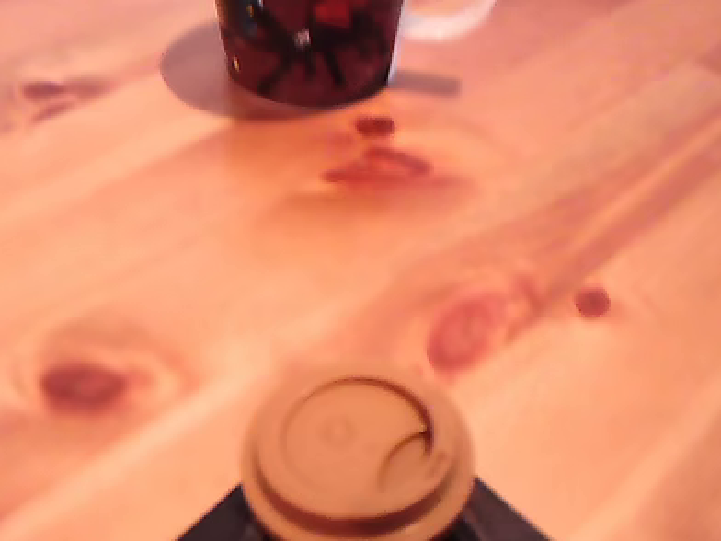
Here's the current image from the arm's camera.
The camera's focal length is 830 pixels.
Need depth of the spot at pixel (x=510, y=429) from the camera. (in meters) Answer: about 0.219 meters
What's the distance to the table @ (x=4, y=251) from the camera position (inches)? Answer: about 10.0 inches
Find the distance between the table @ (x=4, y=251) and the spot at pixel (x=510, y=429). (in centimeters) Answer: about 16.0 centimeters
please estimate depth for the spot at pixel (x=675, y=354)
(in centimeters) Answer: about 24.2 centimeters
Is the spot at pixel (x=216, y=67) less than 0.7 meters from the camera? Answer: yes
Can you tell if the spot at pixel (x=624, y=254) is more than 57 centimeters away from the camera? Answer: no
